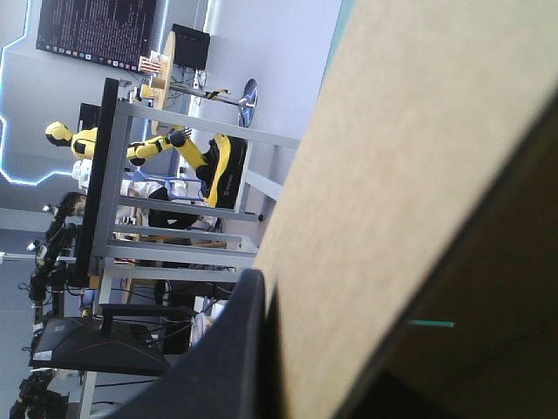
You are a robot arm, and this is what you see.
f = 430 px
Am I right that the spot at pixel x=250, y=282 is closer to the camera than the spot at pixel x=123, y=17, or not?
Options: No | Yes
Yes
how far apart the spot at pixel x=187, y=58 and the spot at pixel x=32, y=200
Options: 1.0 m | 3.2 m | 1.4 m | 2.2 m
2.2 m
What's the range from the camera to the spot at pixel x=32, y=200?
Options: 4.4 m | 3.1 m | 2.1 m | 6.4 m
4.4 m
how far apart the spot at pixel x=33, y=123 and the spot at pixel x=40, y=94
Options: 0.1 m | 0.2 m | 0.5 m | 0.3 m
0.3 m
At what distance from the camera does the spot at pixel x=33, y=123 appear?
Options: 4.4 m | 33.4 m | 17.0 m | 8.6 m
4.4 m
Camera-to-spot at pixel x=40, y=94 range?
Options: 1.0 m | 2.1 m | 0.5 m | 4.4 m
4.4 m
